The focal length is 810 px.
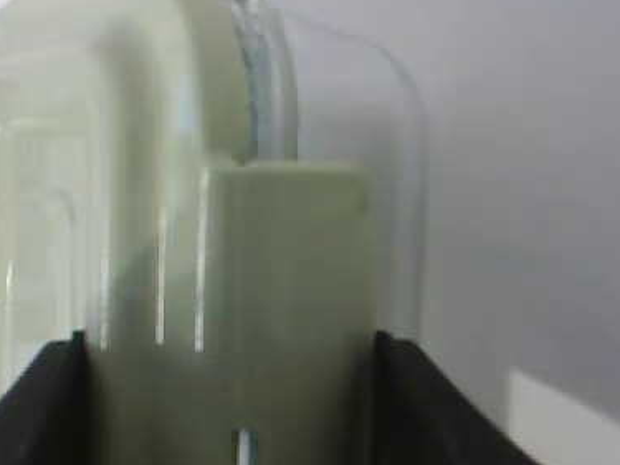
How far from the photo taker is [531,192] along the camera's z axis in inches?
5.21

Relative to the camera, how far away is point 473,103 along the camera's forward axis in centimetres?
14.1

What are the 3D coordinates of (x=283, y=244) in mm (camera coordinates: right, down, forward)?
(-3, 1, 102)

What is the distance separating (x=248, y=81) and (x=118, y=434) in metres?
0.049

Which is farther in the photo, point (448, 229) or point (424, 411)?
point (448, 229)

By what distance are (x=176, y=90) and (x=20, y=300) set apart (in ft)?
0.195

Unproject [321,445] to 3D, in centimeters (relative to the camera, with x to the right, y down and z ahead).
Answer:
(0.1, 2.8, 10.7)

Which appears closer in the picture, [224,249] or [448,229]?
[224,249]

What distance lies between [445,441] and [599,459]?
0.154 ft

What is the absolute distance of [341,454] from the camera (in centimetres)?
10.9

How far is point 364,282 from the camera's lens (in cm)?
11.1

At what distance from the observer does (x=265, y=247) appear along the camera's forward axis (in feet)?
0.329

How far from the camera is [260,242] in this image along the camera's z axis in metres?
0.100

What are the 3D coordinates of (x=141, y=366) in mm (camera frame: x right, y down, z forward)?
(-22, 17, 104)

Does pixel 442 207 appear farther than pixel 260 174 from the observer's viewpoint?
Yes

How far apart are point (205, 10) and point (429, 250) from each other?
65 millimetres

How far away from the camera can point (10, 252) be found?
145 millimetres

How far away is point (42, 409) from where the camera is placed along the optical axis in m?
0.090

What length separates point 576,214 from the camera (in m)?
0.126

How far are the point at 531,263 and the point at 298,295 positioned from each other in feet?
0.154

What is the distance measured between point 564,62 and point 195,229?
0.210 ft
